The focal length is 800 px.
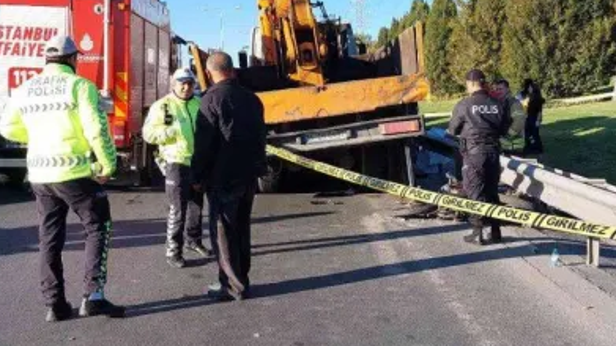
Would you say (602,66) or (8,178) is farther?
(602,66)

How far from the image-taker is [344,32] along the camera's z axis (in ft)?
44.6

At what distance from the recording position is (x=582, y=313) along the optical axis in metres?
5.30

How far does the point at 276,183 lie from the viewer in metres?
11.8

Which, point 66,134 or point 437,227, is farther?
point 437,227

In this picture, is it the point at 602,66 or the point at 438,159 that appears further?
the point at 602,66

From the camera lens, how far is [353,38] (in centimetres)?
1434

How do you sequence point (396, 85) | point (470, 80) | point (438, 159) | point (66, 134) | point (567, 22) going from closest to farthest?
1. point (66, 134)
2. point (470, 80)
3. point (396, 85)
4. point (438, 159)
5. point (567, 22)

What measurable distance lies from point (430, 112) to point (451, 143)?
23.7 meters

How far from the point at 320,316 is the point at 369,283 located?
960mm

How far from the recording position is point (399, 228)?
28.7 feet

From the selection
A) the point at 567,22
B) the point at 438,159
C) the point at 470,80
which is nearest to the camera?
the point at 470,80

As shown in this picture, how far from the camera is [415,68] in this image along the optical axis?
10.8 metres

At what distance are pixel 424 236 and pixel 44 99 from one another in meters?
4.21

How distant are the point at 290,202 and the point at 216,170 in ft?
16.9

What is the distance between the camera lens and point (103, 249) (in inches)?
222

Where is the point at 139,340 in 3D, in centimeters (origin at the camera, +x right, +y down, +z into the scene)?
(-104, 105, 515)

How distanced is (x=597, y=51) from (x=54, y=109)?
2417 cm

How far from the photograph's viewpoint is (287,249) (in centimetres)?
786

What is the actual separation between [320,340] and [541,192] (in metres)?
4.15

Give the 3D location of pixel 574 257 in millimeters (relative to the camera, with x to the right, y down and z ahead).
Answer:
(2405, 766, 7017)

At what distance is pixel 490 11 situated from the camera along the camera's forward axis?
32.9 meters

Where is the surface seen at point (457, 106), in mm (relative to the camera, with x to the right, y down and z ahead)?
(1492, -667, 7824)
